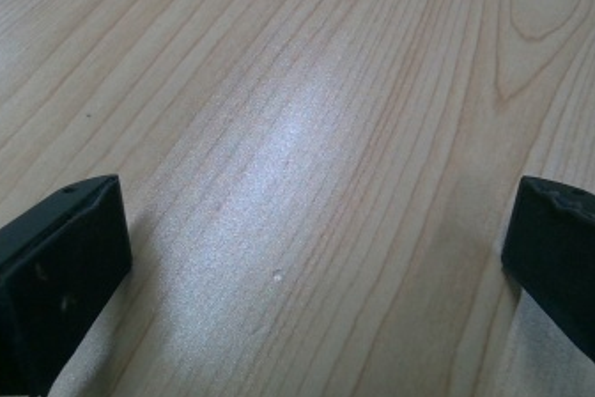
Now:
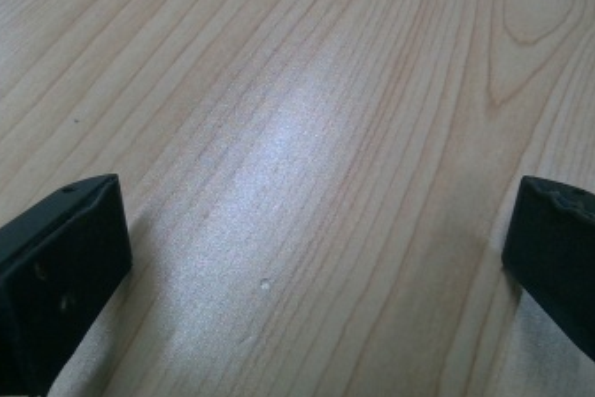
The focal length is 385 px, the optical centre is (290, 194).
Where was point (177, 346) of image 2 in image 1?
[192, 336]
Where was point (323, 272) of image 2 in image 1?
[334, 263]
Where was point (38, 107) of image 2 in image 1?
[50, 102]
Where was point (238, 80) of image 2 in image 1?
[248, 75]
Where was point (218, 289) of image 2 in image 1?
[231, 281]
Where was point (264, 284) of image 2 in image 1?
[277, 276]
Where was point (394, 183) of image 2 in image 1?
[403, 176]
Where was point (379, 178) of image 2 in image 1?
[389, 171]
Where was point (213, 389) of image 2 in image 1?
[227, 378]
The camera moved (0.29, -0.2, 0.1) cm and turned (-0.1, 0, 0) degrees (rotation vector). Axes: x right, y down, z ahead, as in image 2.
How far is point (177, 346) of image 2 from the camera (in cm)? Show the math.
Same point in image 1: (192, 336)
Lens distortion: small
With the camera's turn undone = (192, 336) rotated by (0.1, 0, 0) degrees = (192, 335)
Disparity in x = 192 − 177 = 15 px
Pixels from centre = 192 − 290 = -98 px
Depth = (focal length × move right − pixels from centre × move ahead) / disparity = (385 × 0.29 − (-98) × 0.1) / 15 = (111.65 − (-9.8)) / 15 = 121.45 / 15 = 8.1 cm
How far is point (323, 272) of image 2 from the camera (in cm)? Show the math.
Same point in image 1: (334, 263)
Lens distortion: small
With the camera's turn undone = (334, 263) rotated by (0.1, 0, 0) degrees = (334, 262)
Disparity in x = 334 − 323 = 11 px
Pixels from centre = 334 − 290 = 44 px
Depth = (focal length × move right − pixels from centre × move ahead) / disparity = (385 × 0.29 − 44 × 0.1) / 11 = (111.65 − 4.4) / 11 = 107.25 / 11 = 9.8 cm
